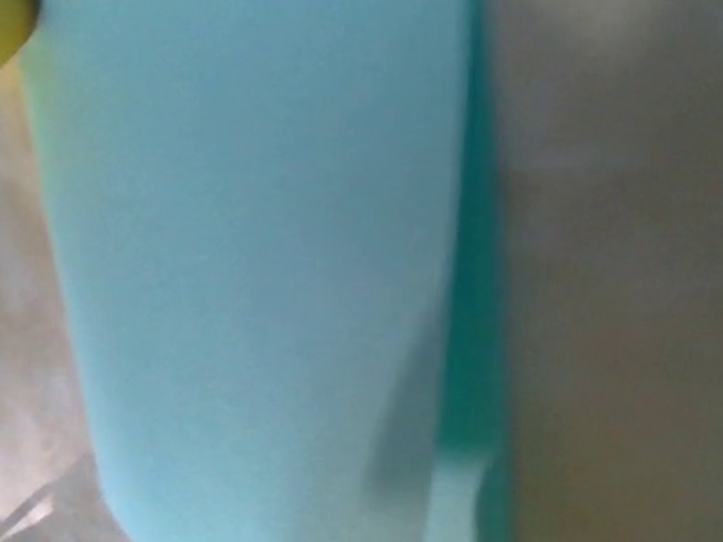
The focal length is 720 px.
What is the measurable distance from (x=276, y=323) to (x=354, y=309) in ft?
0.052

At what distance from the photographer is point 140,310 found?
12.4 centimetres

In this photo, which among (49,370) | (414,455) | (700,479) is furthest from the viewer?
(49,370)

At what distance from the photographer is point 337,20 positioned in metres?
0.074

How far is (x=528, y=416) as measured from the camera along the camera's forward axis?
0.074 metres

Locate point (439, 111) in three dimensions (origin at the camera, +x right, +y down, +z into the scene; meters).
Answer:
(0.007, -0.015, 0.069)

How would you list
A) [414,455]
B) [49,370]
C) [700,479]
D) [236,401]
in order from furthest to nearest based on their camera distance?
[49,370]
[236,401]
[414,455]
[700,479]

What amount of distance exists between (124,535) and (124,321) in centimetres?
7.3

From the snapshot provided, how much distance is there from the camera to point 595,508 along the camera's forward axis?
0.072m

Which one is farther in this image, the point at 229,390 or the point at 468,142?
the point at 229,390

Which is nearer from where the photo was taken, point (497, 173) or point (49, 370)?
point (497, 173)

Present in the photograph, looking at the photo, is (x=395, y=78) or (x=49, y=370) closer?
(x=395, y=78)

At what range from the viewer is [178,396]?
0.125 metres

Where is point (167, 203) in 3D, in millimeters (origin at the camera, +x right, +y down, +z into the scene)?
(-29, -10, 107)

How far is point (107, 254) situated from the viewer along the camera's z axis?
126mm

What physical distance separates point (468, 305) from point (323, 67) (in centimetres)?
2.9

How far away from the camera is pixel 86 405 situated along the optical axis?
15.7 centimetres

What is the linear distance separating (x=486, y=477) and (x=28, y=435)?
0.560 feet

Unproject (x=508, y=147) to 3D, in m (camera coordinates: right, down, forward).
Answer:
(0.013, -0.011, 0.066)

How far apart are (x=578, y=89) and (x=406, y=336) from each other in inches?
1.30

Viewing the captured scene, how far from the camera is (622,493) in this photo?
0.228 ft

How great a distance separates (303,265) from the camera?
90 mm

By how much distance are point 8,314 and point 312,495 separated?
0.116m
